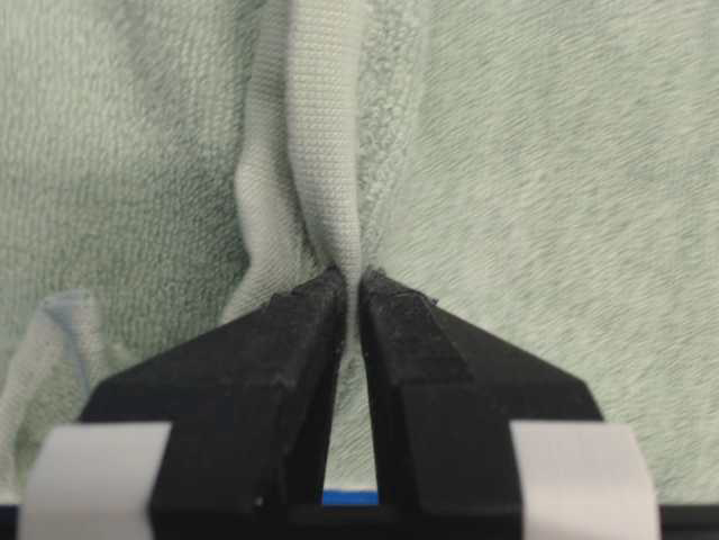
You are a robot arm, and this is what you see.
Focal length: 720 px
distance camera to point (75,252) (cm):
17.5
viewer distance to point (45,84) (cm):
17.3
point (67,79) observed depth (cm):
17.4
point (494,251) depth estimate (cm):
19.1
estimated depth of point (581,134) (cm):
18.7
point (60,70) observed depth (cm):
17.4
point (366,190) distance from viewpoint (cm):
16.9
